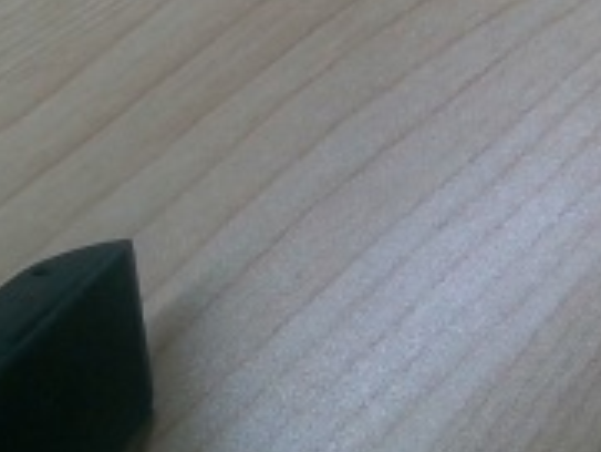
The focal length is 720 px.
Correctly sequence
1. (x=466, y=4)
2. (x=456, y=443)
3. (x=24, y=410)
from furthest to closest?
(x=466, y=4) > (x=456, y=443) > (x=24, y=410)

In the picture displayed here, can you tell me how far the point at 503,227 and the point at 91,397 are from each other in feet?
0.193

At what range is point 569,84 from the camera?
11.1 cm

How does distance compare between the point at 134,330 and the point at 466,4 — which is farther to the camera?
the point at 466,4

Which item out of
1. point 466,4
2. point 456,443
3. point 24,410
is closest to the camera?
point 24,410

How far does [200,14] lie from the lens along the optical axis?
0.418 feet

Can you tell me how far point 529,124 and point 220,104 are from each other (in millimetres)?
49

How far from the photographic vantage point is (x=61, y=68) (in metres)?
0.127

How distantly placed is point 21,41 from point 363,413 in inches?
3.38

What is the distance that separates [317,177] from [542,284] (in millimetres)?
37

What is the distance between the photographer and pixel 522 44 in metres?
0.115

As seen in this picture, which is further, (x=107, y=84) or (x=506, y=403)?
(x=107, y=84)

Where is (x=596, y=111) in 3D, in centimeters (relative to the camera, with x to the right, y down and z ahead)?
(4.7, -1.8, 10.8)

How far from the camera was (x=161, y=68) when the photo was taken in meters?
0.124

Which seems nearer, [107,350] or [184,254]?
[107,350]

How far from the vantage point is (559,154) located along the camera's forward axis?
0.348 ft

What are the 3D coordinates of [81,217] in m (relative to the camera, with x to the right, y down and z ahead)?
(-0.032, -0.001, 0.114)

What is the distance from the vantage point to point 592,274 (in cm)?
9.7

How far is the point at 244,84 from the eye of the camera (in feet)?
0.393

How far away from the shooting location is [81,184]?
4.59 inches

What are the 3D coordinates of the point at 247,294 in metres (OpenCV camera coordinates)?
(-0.007, 0.010, 0.105)

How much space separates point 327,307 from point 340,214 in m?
0.014

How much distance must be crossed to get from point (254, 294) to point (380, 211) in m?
0.022
